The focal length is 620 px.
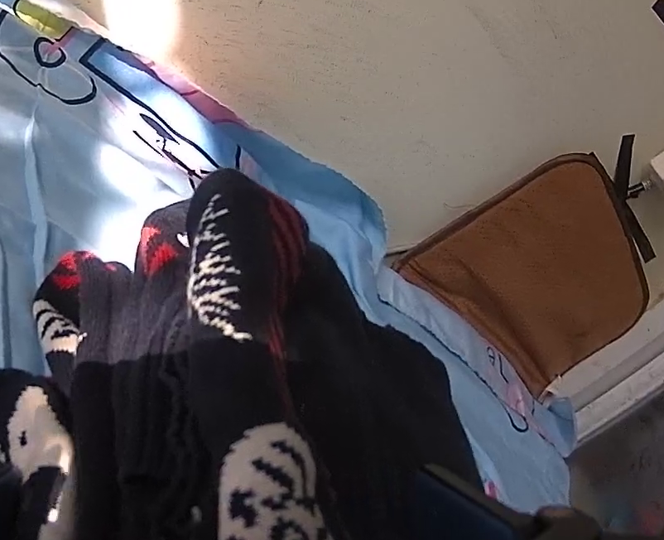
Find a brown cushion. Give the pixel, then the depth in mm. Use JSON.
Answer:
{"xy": [539, 257], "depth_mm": 655}

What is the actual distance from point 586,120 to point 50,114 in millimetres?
496

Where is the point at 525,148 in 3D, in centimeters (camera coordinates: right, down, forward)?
(19.1, -11.9, 57.6)

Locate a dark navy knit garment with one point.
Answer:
[208, 357]

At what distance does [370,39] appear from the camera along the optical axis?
470mm

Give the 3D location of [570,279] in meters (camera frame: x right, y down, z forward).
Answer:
(0.283, 0.006, 0.691)

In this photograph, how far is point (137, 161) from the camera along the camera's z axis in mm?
321

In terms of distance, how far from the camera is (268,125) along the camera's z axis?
0.502 metres

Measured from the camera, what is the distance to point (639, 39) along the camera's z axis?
520mm

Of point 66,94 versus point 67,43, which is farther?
point 67,43

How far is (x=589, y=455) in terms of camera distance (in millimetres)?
819

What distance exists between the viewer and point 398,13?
1.512 ft

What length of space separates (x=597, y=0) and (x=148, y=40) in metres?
0.390

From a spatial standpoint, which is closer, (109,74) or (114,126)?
(114,126)

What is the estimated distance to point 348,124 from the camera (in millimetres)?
520

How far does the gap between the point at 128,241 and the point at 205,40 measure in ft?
0.797

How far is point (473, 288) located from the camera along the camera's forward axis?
657 millimetres

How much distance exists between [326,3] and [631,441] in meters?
0.706

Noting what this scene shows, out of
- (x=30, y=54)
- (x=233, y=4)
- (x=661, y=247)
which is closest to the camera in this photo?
(x=30, y=54)
